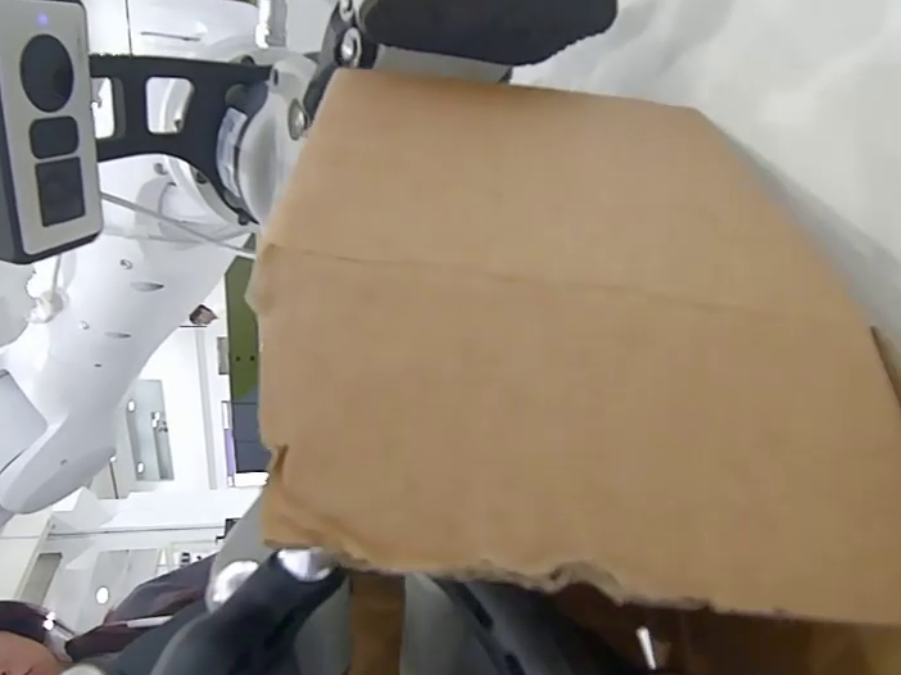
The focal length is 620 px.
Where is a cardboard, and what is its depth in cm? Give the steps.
Pixel: (549, 339)
Endpoints: (252, 305), (887, 380)
Apparent span = √((887 − 252)² + (380 − 305)²) = 639 px
True span ≈ 7.8 cm
Depth = focal length × true span ÷ apparent span = 620 × 7.8 ÷ 639 = 7.6 cm
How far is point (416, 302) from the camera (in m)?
0.073
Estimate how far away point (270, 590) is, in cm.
7.9
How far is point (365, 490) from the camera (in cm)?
6.1
